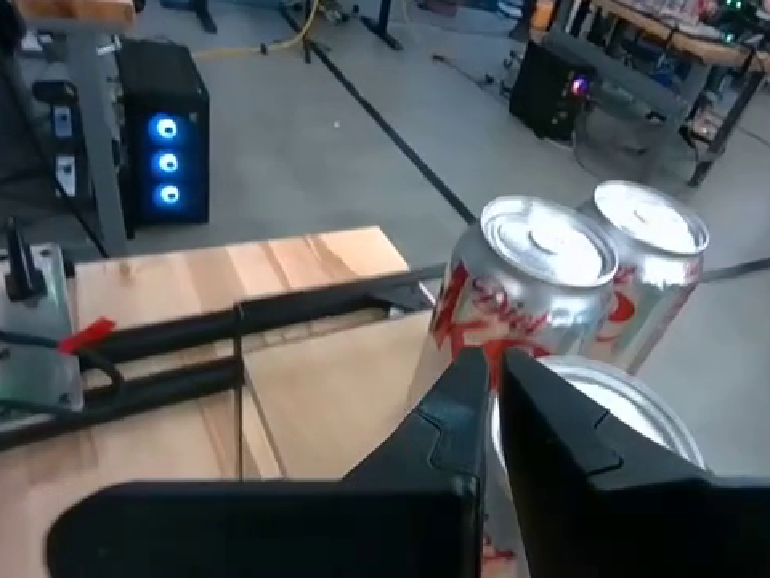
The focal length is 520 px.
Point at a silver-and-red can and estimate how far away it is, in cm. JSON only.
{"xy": [658, 233], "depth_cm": 22.1}
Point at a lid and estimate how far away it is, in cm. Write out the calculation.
Pixel: (541, 235)
Endpoints: (481, 215), (615, 269)
Size in pixels = √((615 − 481)² + (269 − 215)²) = 144 px
Physical size ≈ 5.3 cm
Distance = focal length × physical size ÷ size in pixels = 520 × 5.3 ÷ 144 = 19.1 cm
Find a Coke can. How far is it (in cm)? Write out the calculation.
Pixel: (526, 291)
Endpoints: (440, 290), (593, 336)
Size in pixels = √((593 − 440)² + (336 − 290)²) = 160 px
Physical size ≈ 6.0 cm
Distance = focal length × physical size ÷ size in pixels = 520 × 6.0 ÷ 160 = 19.5 cm
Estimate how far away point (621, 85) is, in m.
3.037
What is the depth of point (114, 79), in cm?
153.0
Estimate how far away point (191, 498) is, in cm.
3.5
